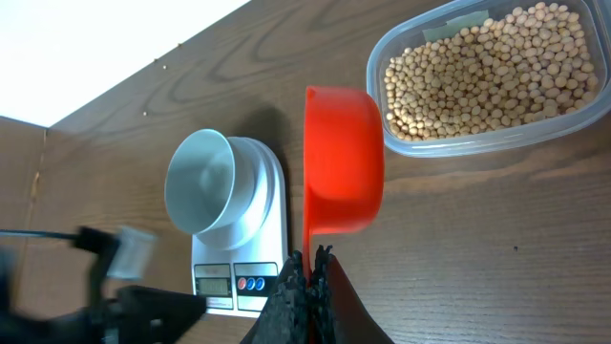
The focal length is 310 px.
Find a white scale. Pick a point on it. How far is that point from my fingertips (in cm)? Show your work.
Where the fingertips would meet: pixel (301, 284), depth: about 9.5 cm
White scale: pixel (241, 251), depth: about 37.3 cm
Forward = object depth - fingertip depth = 37.3 - 9.5 = 27.8 cm
Right of the fingertips: about -7.4 cm
Down from the fingertips: about 6.3 cm
Straight-line distance = sqrt(forward^2 + right^2 + down^2) = sqrt(27.8^2 + (-7.4)^2 + 6.3^2) = 29.4 cm
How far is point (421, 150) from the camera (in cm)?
23.2
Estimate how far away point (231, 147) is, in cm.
32.6
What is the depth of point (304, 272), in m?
0.08
